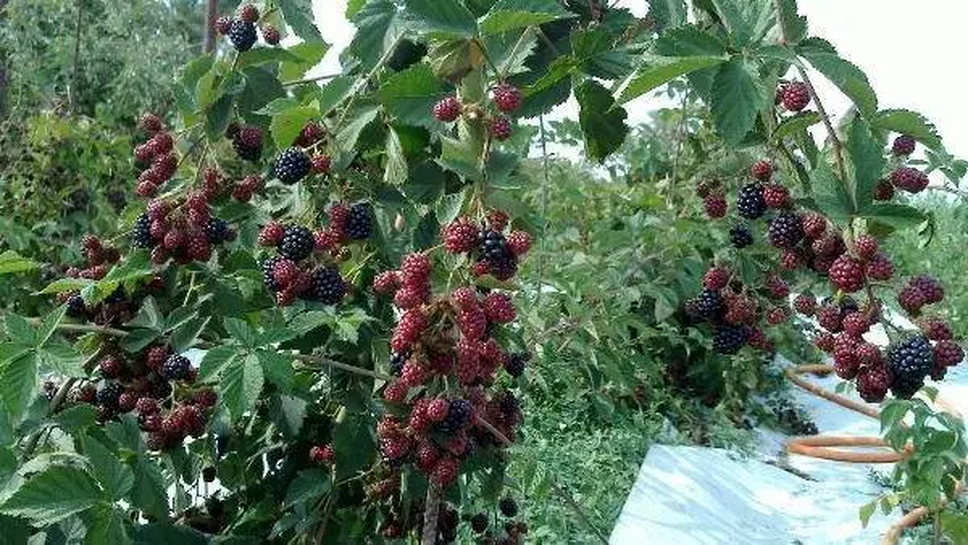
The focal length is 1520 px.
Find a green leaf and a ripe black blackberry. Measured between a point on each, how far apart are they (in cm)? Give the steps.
Green leaf: at (662, 73), depth ≈ 61.3 cm
Ripe black blackberry: at (910, 365), depth ≈ 64.5 cm
Difference across the image ≈ 16.2 cm
Depth difference = 64.5 - 61.3 = 3.2 cm
Total distance = sqrt(difference across the image^2 + depth difference^2) = sqrt(16.2^2 + 3.2^2) = 16.5 cm
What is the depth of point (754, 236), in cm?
82.2
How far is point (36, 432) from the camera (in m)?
0.764
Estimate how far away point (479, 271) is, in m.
0.649
